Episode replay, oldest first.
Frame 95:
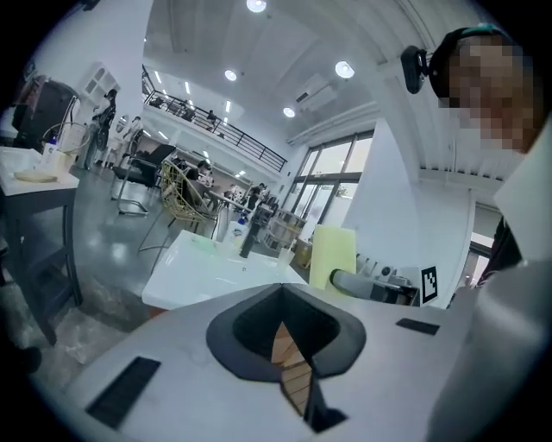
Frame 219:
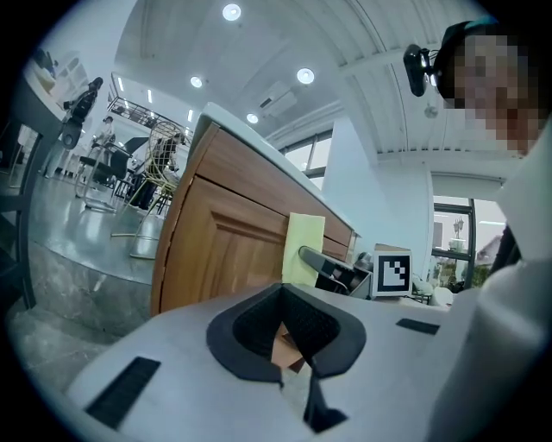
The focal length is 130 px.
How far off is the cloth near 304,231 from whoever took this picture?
0.25m
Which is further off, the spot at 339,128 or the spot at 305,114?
the spot at 305,114
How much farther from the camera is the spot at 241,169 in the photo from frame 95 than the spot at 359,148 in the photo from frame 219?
2.99m
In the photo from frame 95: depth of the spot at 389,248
1.82m
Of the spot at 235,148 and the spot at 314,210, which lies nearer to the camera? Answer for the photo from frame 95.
the spot at 314,210
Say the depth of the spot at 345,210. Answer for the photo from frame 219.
2.60m
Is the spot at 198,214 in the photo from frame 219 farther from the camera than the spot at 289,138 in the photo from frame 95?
nope
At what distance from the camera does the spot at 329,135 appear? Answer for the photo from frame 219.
3.98m
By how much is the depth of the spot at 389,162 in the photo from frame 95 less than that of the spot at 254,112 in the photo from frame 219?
2.31m
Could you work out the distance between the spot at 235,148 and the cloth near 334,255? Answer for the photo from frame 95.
6.30m
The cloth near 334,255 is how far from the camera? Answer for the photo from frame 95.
0.17m
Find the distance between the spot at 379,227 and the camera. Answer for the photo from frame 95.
2.08m
